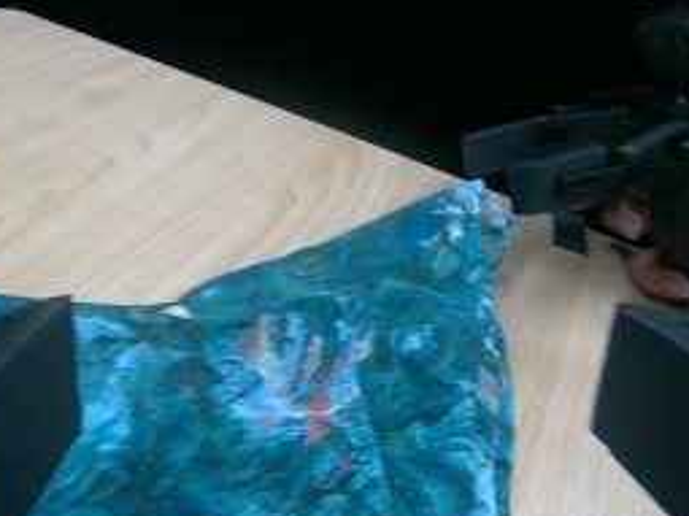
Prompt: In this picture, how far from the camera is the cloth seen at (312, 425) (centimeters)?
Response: 17.5cm.

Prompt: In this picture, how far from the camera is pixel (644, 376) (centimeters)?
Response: 8.9cm.

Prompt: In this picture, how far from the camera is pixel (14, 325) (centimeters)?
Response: 7.3cm.

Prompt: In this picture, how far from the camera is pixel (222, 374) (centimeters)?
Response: 18.9cm.

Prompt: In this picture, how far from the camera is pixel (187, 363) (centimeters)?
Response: 18.9cm.

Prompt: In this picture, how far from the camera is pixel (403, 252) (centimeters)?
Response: 24.9cm.

